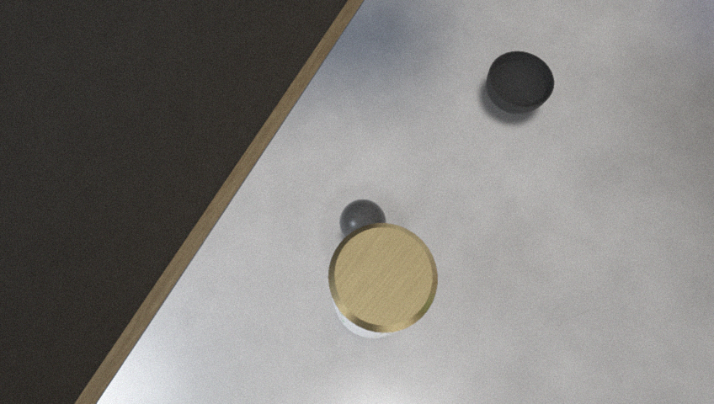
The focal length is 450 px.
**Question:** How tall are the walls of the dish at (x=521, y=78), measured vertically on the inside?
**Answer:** About 1.3 centimeters

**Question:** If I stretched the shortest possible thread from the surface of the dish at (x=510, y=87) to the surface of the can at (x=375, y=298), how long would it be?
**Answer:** About 18.7 centimeters

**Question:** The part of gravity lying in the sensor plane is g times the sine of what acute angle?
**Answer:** About 18 degrees

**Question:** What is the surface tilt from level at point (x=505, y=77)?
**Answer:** About 0 degrees

